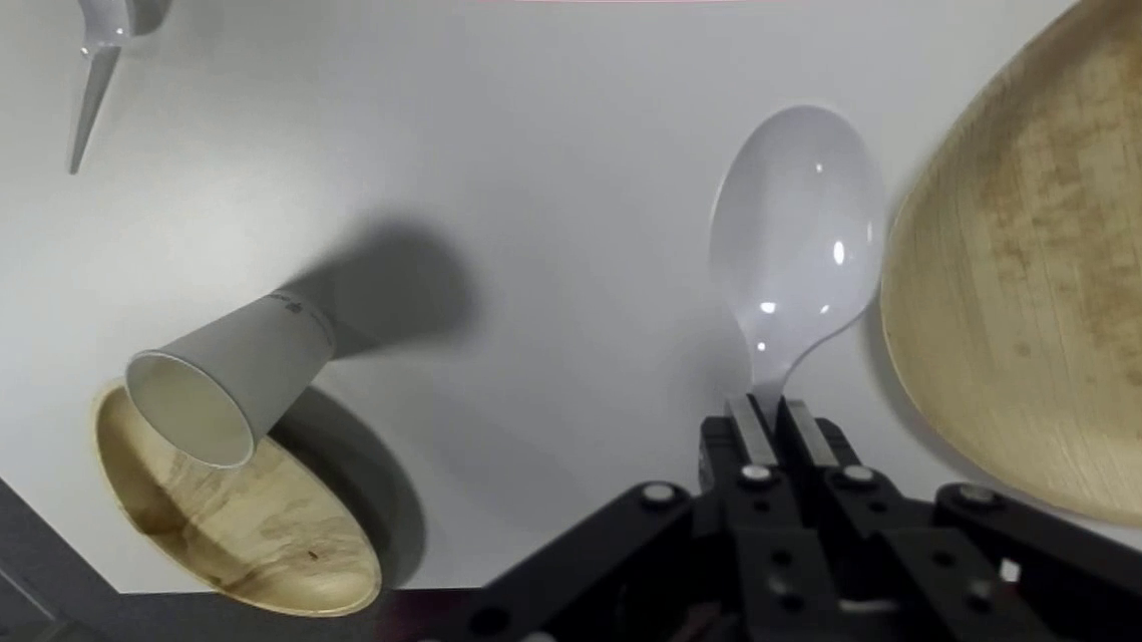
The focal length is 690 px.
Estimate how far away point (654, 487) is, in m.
0.121
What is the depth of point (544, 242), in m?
0.351
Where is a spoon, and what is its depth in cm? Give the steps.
Location: (798, 218)
Endpoints: (709, 259), (880, 259)
Span in the image = 880 - 709 = 171 px
Actual span ≈ 4.1 cm
Distance from the camera = focal length * actual span / span in the image = 690 * 4.1 / 171 = 16.5 cm
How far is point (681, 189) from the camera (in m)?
0.315
